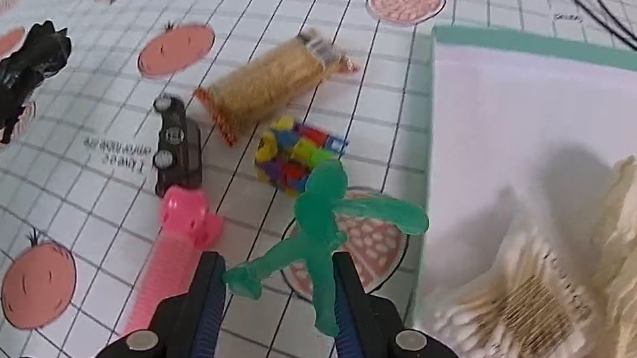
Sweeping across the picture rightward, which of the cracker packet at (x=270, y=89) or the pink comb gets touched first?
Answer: the pink comb
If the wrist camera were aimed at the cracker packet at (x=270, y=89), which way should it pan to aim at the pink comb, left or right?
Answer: left
